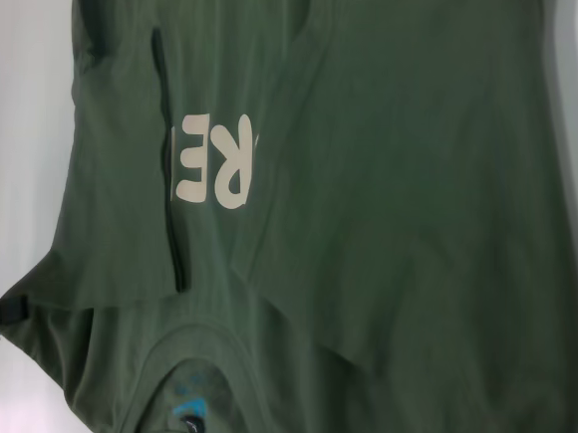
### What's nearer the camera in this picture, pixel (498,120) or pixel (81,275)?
pixel (498,120)

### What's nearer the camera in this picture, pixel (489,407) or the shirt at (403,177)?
pixel (489,407)

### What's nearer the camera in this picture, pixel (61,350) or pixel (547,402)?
pixel (547,402)

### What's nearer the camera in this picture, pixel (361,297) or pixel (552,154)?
pixel (552,154)

